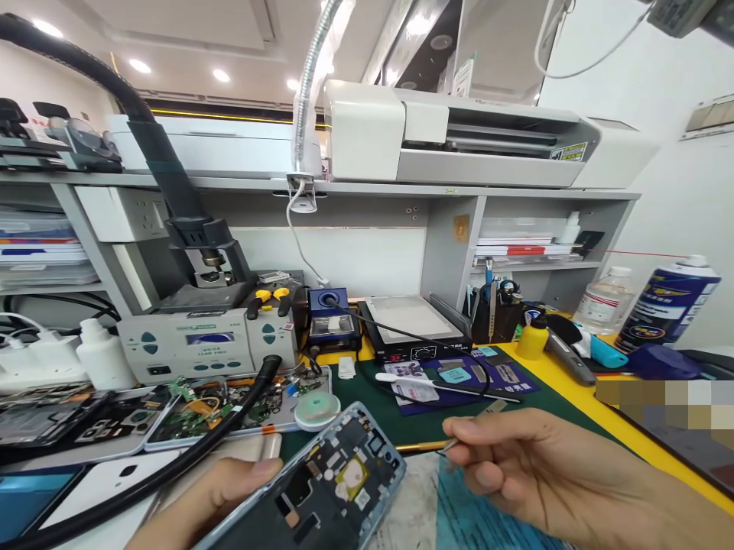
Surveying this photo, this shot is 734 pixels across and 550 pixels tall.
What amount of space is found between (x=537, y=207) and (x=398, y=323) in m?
0.467

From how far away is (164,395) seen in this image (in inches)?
12.60

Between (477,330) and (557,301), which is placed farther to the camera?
(557,301)

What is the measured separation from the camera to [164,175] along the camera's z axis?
0.273 meters

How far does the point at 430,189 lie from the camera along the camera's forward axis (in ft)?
1.166

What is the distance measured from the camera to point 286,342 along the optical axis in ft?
1.098

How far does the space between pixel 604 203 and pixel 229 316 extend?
72.6 centimetres

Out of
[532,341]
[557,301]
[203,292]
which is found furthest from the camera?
[557,301]

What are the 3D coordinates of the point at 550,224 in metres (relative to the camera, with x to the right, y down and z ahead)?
(0.337, -0.124, 0.434)

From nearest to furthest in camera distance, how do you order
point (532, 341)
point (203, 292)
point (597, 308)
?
point (203, 292), point (532, 341), point (597, 308)

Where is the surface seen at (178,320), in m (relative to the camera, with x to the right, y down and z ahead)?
(-0.227, 0.073, 0.308)

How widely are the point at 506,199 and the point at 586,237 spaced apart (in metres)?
0.202

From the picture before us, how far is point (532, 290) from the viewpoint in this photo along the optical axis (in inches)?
24.29

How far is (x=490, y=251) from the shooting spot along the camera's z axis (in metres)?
0.421

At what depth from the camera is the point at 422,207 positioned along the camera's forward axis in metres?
0.541

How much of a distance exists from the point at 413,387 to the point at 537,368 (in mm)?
207

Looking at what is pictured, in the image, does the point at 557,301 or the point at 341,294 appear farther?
the point at 557,301

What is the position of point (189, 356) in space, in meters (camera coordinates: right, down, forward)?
(-0.224, 0.136, 0.321)

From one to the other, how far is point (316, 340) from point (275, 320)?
0.355ft

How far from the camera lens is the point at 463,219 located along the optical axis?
0.417 metres

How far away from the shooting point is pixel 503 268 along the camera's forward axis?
1.444 ft

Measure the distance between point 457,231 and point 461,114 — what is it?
279 millimetres
